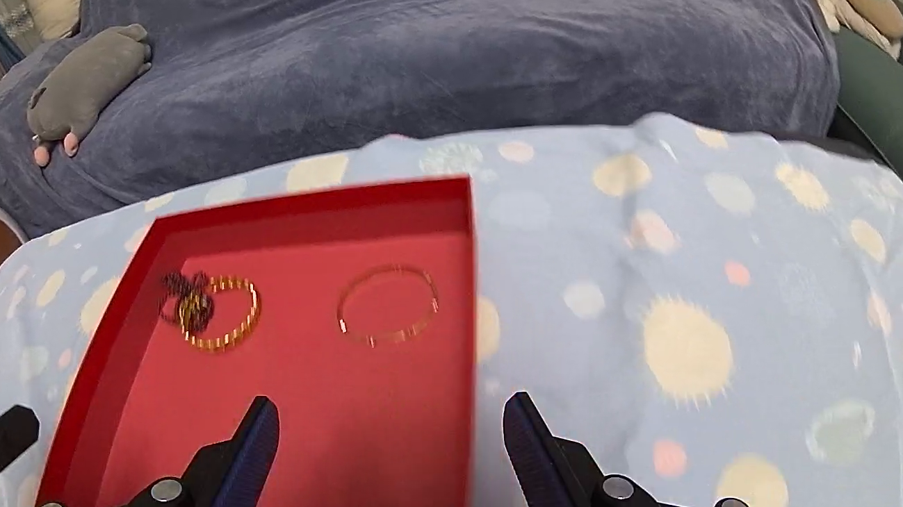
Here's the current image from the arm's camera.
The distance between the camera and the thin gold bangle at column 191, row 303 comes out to 29.5 centimeters.
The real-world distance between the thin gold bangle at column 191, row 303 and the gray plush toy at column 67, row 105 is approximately 95.4 centimeters.
